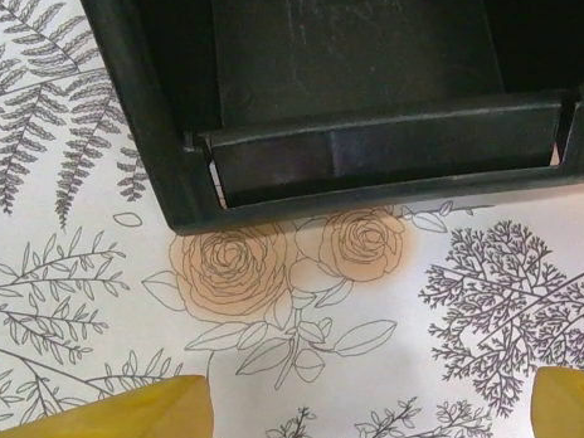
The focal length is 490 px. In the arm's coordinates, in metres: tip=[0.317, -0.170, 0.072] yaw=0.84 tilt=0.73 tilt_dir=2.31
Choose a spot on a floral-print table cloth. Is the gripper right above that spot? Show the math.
Floral-print table cloth: pixel (369, 291)
Where the gripper would land: (353, 380)
Error right in the picture ≈ 0.005 m
Error up in the picture ≈ 0.027 m
Picture right, in the arm's axes = (cos(yaw), sin(yaw)) = (cos(0.84), sin(0.84)) = (0.667, 0.745)
Picture up, in the arm's axes = (-sin(yaw), cos(yaw)) = (-0.745, 0.667)
Move = error right * picture right + error up * picture up = 0.005 * (0.667, 0.745) + 0.027 * (-0.745, 0.667) = (-0.017, 0.022) m
New position = tip + move = (0.317, -0.170) + (-0.017, 0.022) = (0.300, -0.148) m
Distance to move = sqrt((-0.017)^2 + 0.022^2) = 0.028 m
Lined up (within 0.02 m)? 0.028 >= 0.02, so no
